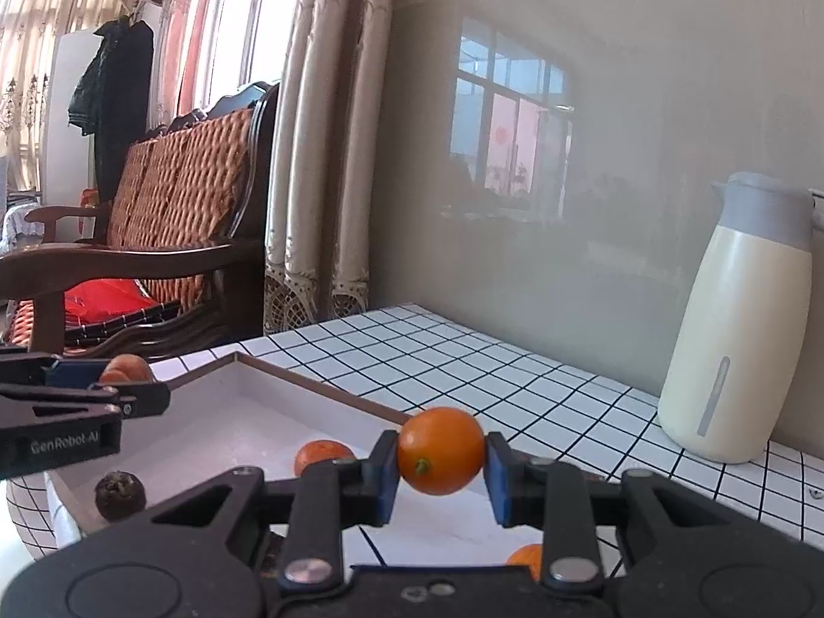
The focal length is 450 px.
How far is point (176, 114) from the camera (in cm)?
150.5
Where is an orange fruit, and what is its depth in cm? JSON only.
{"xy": [441, 443], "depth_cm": 12.9}
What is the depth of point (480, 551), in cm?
26.0
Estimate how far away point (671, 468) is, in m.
0.36
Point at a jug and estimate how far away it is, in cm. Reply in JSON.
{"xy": [744, 324], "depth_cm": 33.1}
